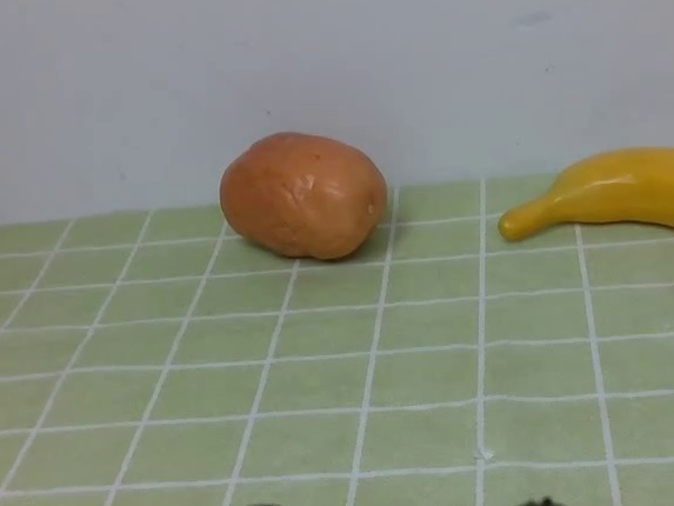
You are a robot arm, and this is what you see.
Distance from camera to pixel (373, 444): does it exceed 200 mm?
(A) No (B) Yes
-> B
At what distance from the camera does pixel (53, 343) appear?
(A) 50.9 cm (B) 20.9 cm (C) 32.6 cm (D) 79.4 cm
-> A
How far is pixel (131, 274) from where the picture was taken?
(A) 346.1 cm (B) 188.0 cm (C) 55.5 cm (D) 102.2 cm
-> C
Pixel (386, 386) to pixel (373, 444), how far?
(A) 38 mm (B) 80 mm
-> A
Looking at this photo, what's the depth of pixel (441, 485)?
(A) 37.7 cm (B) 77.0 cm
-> A
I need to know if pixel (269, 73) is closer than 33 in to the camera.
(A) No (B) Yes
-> B
